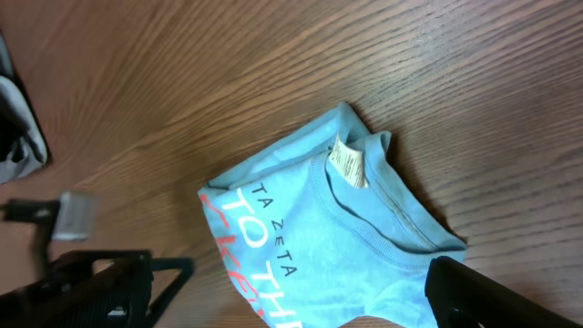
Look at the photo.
> How far are you from the T-shirt @ (329, 242)? Measure from the fingertips.
18.1 centimeters
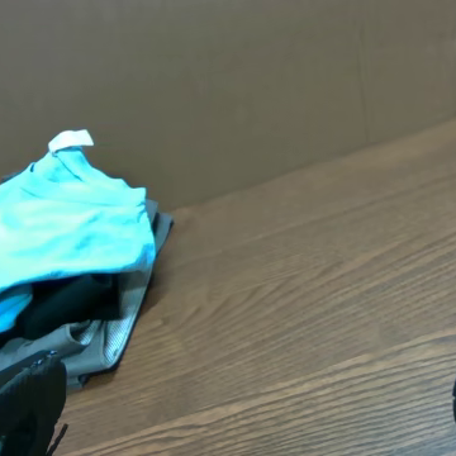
> How far are you from the blue cloth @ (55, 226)? Measure from the fingertips.
35.2 centimeters
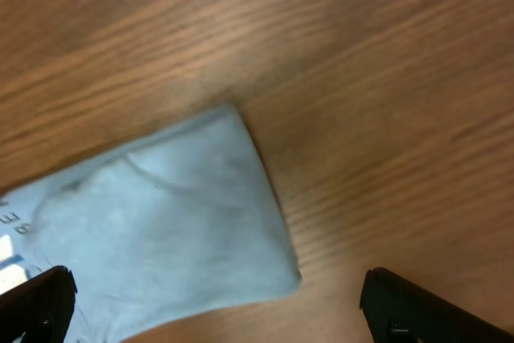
> How far are you from the cloth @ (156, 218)? Measure from the fingertips.
13.0 centimeters
